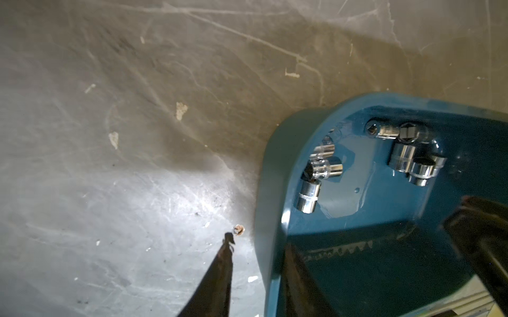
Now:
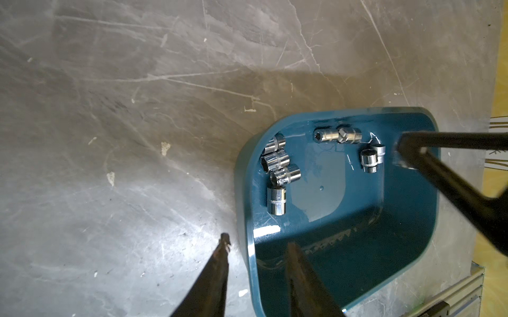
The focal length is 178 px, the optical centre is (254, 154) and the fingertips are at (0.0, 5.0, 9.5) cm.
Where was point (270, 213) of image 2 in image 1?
[295, 207]
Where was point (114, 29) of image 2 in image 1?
out of view
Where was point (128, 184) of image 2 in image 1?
[135, 149]
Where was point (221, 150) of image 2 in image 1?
[248, 122]
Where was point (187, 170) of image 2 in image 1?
[205, 142]
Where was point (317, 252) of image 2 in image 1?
[334, 258]
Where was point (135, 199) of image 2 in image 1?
[142, 168]
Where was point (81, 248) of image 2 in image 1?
[82, 214]
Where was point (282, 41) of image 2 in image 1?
out of view
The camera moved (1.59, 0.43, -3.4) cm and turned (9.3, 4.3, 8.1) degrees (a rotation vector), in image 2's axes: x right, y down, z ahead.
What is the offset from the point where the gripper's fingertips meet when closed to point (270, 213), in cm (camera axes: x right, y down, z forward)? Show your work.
Match in image 1: (295, 207)
Lens distortion: small
Without the rotation = (295, 207) rotated by (-9.3, -4.3, -8.1) degrees = (293, 233)
Parallax in x = 293 - 270 = 23 px
Pixels from centre = 293 - 254 = 39 px
Depth = (focal length * move right - pixels from centre * move ahead) / parallax = (178 * 1.59 - 39 * (-3.4)) / 23 = (283.02 - (-132.6)) / 23 = 415.62 / 23 = 18.1 cm
Right of the camera ~ 1.6 cm
Down from the camera ~ 5.7 cm
Offset = (right, down, depth) - fingertips = (1.6, 5.7, 18.1) - (0.0, 5.0, 9.5) = (1.6, 0.7, 8.6) cm
Between the fingers? no
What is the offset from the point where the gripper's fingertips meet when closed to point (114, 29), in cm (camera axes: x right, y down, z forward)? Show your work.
Match in image 1: out of view, so can't triangulate
Depth ~ 13.0 cm
Right of the camera ~ -10.3 cm
Down from the camera ~ -8.6 cm
Offset = (right, down, depth) - fingertips = (-10.3, -8.6, 13.0) - (0.0, 5.0, 9.5) = (-10.3, -13.6, 3.5) cm
Between the fingers? no
